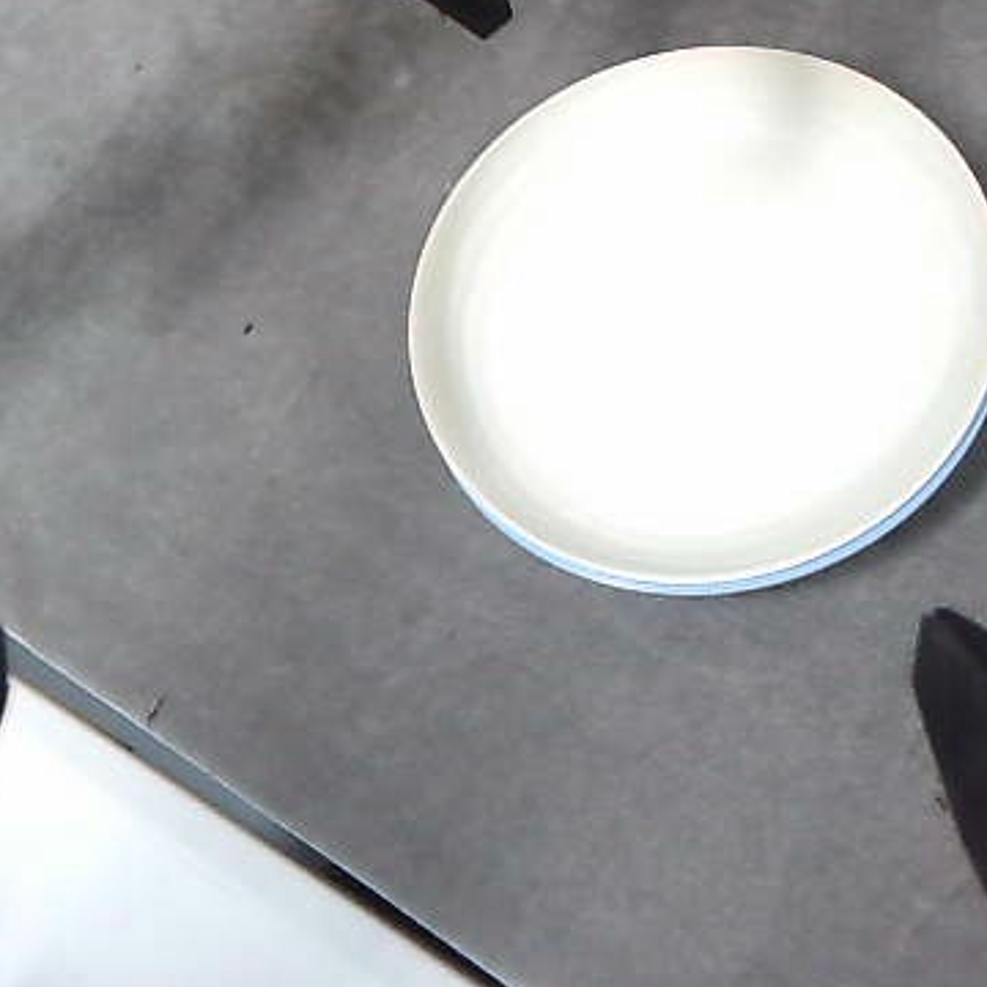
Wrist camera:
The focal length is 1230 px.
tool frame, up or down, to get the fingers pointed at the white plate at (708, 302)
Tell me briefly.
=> Shift down.
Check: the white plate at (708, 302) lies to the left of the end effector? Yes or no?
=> No
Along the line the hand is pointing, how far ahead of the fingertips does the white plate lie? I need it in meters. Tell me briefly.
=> Close to 0.321 m.
